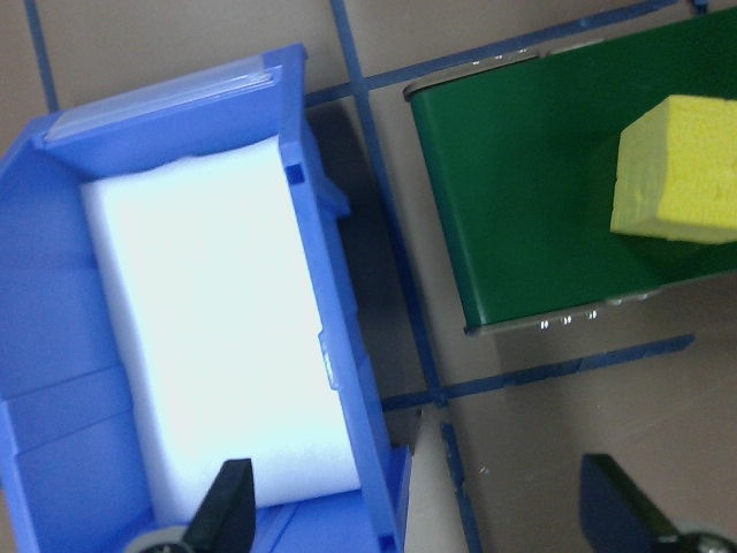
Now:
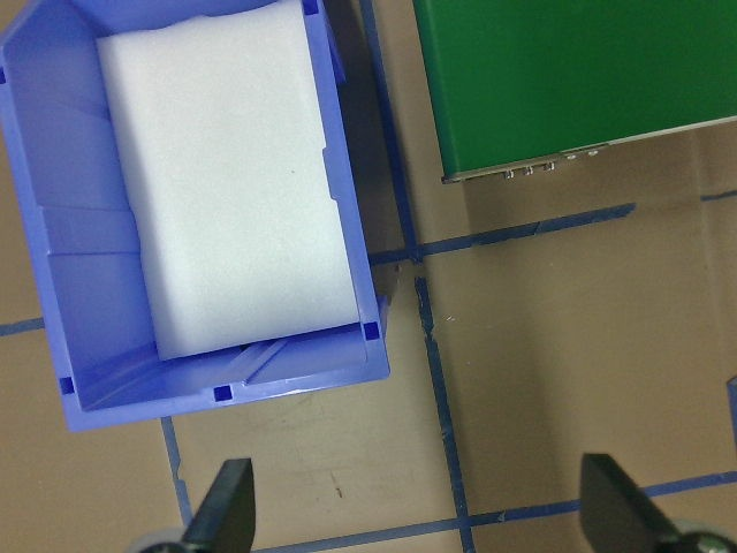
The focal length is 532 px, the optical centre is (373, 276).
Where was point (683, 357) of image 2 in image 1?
out of view
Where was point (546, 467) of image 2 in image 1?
out of view
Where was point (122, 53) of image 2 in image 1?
[107, 198]
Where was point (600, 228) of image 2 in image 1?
[655, 363]
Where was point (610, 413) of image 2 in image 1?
out of view
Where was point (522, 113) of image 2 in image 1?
[554, 256]
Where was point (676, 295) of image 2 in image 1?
out of view
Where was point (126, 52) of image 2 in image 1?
[111, 197]
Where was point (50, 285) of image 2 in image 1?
[16, 492]
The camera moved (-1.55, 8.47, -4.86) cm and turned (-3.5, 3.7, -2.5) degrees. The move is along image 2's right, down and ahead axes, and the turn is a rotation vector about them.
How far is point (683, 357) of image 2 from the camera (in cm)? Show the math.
In image 1: out of view, so can't triangulate
Depth by eye ≈ 43.8 cm
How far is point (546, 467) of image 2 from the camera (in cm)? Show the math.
In image 1: out of view, so can't triangulate
Depth by eye ≈ 45.3 cm
